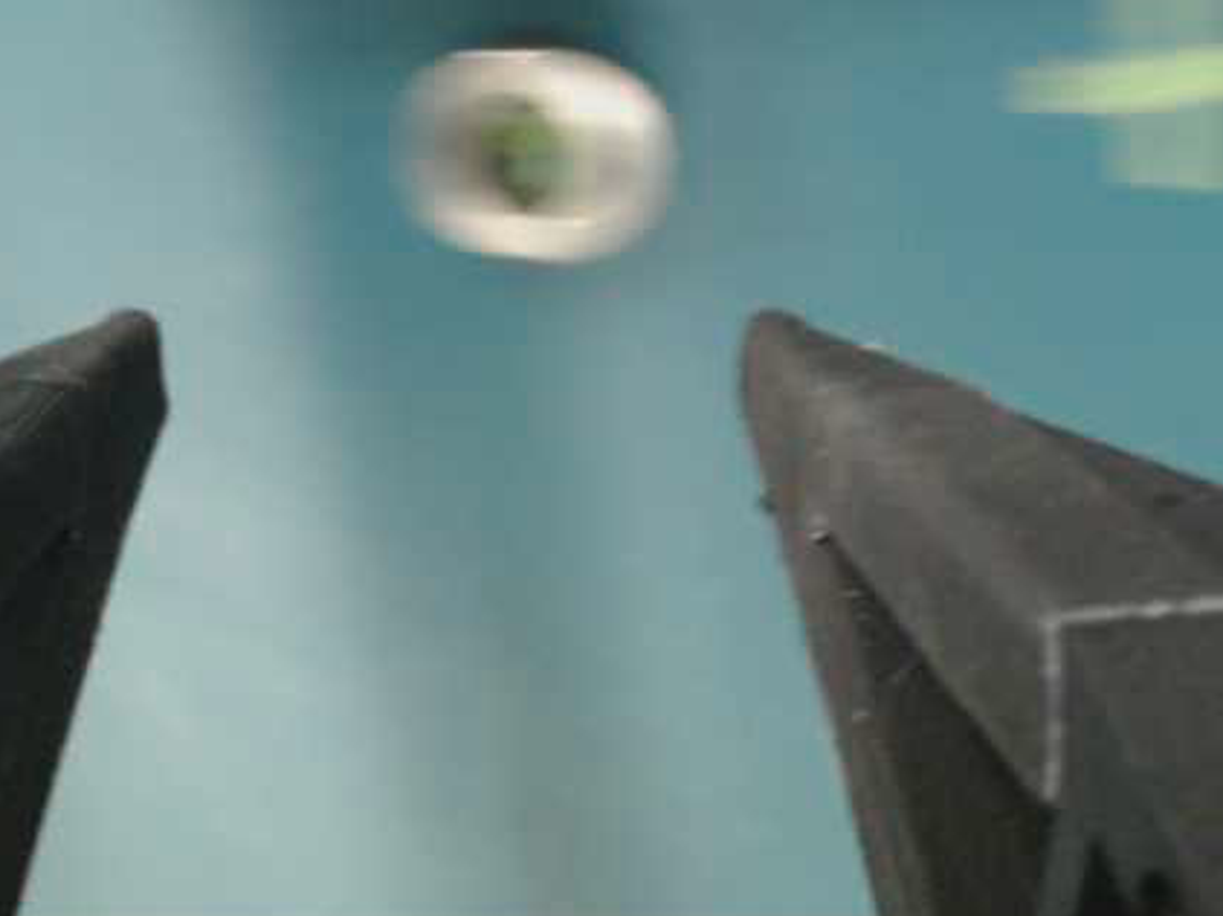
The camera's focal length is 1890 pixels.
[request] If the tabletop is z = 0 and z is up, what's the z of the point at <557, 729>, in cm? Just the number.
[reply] 0.0
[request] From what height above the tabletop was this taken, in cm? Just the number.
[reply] 21.0
